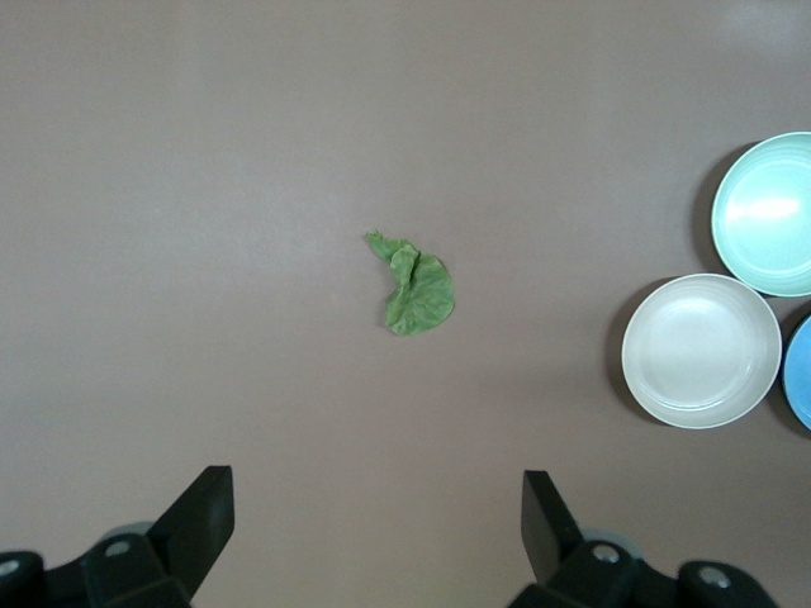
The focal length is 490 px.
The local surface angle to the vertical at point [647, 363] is 82 deg.
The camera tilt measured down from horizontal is 85 deg.
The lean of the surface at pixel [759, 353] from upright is 60 deg.
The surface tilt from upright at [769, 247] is 87 deg.
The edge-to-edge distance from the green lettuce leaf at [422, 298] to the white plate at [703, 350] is 8.5 in.
